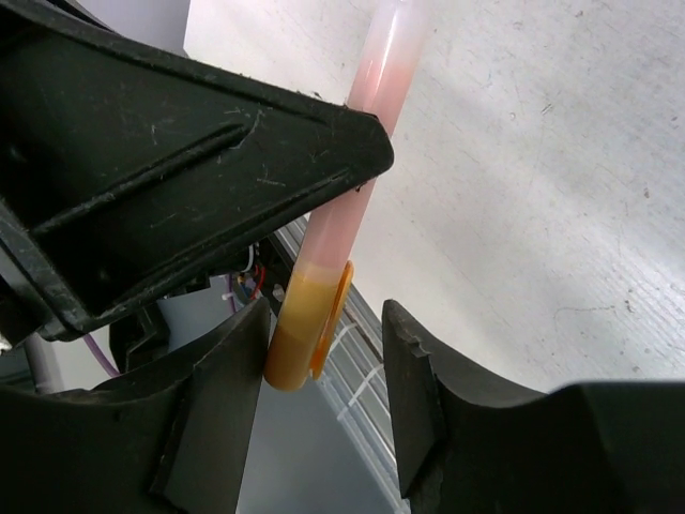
How much extra distance from the camera does the surface at (309, 472) have compared with the surface at (197, 195)?
400 mm
Could you estimate how far the surface at (295, 322) is from the camera?
123 mm
Between the surface at (284, 469) and the surface at (376, 145), what's closest to the camera?
The surface at (376, 145)
What distance is the surface at (136, 259) from the camera at?
99 mm
What distance is the surface at (116, 215) from the camera at?
96 mm
How much is the distance from the surface at (136, 259) to the surface at (309, 472)?
471 mm
